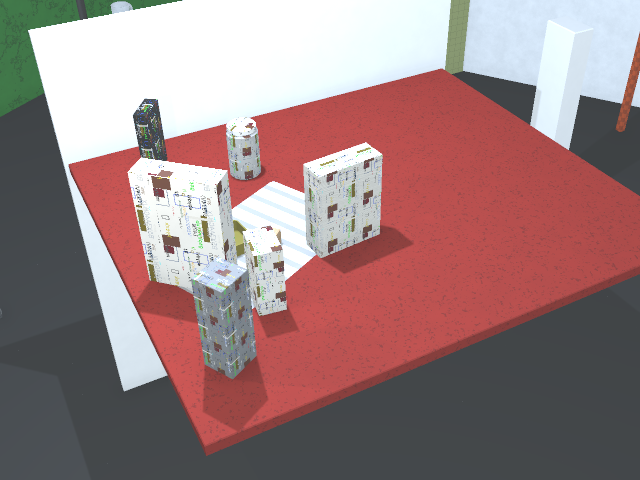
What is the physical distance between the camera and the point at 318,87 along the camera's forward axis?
2337mm

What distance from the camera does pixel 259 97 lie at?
2258 millimetres

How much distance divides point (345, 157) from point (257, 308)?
382 millimetres

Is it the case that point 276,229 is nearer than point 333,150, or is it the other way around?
point 276,229

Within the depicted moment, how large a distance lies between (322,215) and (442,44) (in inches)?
42.18

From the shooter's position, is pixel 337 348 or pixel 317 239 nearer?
pixel 337 348

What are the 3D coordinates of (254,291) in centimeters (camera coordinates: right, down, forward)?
(-13.6, 10.7, 157.5)

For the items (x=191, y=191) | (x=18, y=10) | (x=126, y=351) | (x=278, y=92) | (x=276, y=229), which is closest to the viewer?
(x=191, y=191)

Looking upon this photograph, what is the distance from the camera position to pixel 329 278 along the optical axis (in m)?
1.680

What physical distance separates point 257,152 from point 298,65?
42.1 centimetres

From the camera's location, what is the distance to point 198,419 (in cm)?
137.5

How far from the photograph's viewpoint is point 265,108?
7.508ft

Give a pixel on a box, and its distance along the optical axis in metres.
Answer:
(265, 270), 1.519 metres

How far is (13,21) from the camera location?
4.177 m

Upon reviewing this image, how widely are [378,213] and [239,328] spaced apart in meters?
0.511

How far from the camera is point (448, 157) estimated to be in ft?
6.812

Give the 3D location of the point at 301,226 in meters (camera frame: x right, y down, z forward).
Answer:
(-0.045, -0.033, 1.836)

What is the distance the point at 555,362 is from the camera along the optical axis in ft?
8.910
